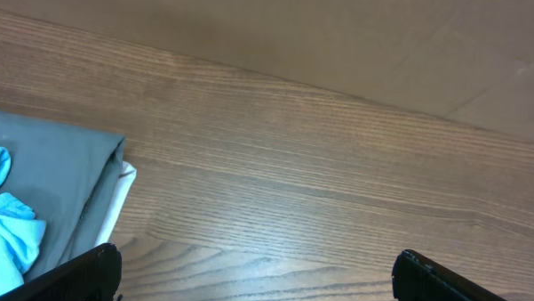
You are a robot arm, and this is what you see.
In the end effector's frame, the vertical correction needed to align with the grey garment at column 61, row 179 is 4.8 cm down.
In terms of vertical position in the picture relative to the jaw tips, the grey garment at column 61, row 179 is further up.
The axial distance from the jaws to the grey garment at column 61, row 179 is 13.6 cm.
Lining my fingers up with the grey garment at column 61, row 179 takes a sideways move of 16.5 cm to the left.
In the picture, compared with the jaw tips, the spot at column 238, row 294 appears lower.
